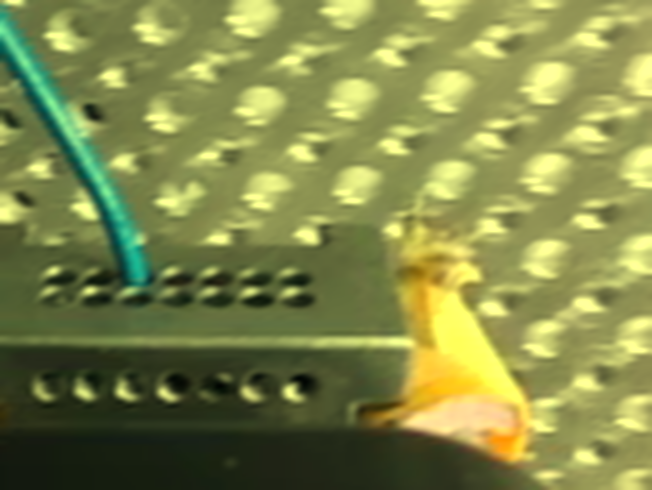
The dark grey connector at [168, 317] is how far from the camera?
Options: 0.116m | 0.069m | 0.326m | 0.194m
0.116m
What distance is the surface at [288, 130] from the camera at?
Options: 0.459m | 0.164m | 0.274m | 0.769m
0.274m
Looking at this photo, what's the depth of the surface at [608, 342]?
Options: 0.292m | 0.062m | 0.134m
0.292m
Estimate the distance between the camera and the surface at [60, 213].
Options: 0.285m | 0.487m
0.285m
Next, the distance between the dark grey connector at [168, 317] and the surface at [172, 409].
0.009m.
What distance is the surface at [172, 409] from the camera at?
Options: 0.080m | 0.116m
0.116m
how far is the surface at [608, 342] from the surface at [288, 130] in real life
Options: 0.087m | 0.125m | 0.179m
0.087m
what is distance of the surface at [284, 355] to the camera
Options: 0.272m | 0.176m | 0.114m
0.114m
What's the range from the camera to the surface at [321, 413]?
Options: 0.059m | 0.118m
0.118m
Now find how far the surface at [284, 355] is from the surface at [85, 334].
0.018m.
